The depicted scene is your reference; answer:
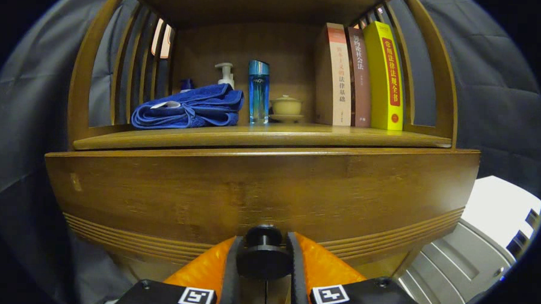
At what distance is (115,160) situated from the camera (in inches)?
5.33

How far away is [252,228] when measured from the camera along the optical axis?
5.76 inches

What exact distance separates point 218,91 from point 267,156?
0.245 metres

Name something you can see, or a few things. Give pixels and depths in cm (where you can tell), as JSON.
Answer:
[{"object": "white pump bottle", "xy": [225, 74], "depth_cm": 47.0}, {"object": "folded blue towel", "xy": [188, 108], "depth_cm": 26.8}, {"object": "countertop shelf", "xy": [257, 138]}, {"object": "blue bottle", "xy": [259, 92], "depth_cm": 46.3}, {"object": "saucer", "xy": [287, 119], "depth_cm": 45.9}]

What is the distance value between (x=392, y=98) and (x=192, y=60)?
523 millimetres

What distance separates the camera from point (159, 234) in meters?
0.148

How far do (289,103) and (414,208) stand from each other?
362 mm

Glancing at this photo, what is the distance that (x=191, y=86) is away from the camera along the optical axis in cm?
47.3

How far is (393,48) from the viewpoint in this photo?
0.285 meters

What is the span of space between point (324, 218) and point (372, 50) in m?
0.394

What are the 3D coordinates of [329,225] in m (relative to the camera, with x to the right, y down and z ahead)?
(0.052, 0.072, 0.154)

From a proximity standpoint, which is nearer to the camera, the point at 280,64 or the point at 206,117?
the point at 206,117

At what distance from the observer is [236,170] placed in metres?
0.142

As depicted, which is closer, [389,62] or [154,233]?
[154,233]

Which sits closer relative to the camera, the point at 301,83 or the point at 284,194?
the point at 284,194

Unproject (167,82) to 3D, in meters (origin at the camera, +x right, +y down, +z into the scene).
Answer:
(-0.289, -0.233, 0.473)

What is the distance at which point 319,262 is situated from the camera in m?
0.099

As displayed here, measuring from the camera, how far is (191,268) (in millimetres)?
89
